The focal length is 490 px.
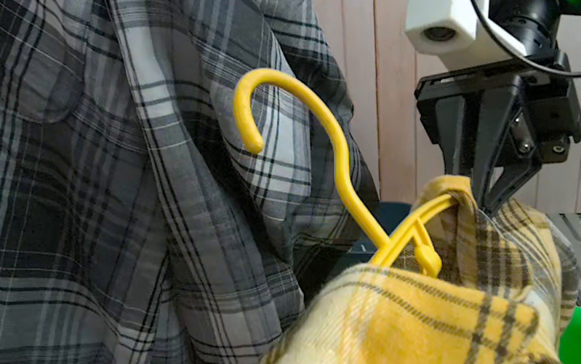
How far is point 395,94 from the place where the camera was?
2.663 ft

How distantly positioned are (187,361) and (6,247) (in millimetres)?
141

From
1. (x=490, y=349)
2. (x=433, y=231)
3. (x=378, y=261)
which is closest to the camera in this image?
(x=490, y=349)

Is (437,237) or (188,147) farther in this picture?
(188,147)

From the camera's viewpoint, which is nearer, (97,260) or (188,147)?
(188,147)

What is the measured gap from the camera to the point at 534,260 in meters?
0.253

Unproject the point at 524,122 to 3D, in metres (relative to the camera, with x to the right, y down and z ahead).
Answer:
(0.143, -0.033, 0.285)

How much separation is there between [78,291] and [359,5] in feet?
1.941

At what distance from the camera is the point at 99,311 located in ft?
1.172

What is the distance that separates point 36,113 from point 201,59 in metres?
0.109

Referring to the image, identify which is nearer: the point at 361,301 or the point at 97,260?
the point at 361,301

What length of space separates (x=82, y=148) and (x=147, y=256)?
0.242 feet

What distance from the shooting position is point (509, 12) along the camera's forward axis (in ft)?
1.072

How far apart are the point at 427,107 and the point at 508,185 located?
0.073 metres

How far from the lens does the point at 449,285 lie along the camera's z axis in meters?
0.155

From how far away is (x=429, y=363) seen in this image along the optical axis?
0.477 feet

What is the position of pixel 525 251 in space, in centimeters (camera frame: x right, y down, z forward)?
(12.8, 3.6, 25.4)

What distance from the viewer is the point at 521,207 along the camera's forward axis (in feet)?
0.915

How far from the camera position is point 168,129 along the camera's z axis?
0.916 ft

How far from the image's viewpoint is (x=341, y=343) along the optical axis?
5.75 inches

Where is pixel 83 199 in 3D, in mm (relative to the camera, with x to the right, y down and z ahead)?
(-125, 11, 314)

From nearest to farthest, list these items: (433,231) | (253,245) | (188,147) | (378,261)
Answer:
(378,261) → (433,231) → (188,147) → (253,245)

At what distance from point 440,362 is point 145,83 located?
20.2 centimetres
